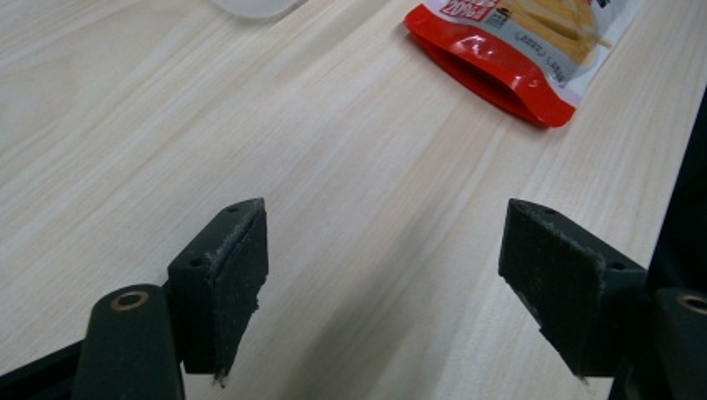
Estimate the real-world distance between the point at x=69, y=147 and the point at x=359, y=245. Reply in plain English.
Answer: Around 11.9 cm, point to point.
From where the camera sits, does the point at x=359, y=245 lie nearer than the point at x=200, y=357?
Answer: No.
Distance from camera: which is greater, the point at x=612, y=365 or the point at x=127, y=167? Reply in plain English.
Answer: I think the point at x=127, y=167.
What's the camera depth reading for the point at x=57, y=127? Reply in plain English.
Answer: Looks like 14.2 cm.
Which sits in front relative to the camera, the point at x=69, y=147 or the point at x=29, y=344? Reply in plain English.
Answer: The point at x=29, y=344 is closest.
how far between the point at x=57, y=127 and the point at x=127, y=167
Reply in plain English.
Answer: approx 3.4 cm
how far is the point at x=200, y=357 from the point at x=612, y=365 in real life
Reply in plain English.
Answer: Close to 7.9 cm.
